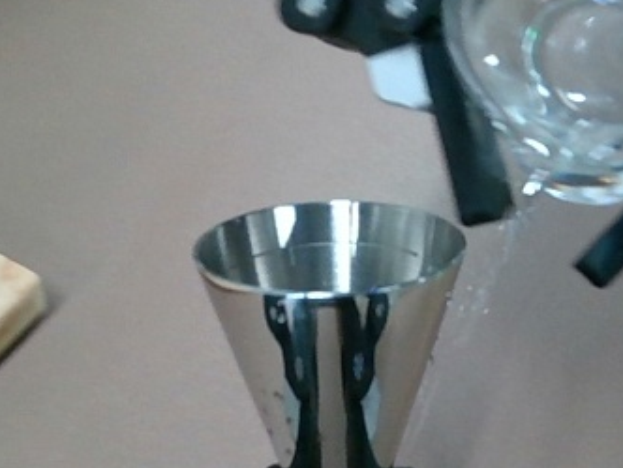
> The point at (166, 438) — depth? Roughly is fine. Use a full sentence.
The distance from the camera to the point at (166, 438) comes out to 0.25 metres.
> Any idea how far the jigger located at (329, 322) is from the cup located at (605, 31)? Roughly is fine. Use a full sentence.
The direct distance between the jigger located at (329, 322) and the cup located at (605, 31) works out to 0.08 metres.
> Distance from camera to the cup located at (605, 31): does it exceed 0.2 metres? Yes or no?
no
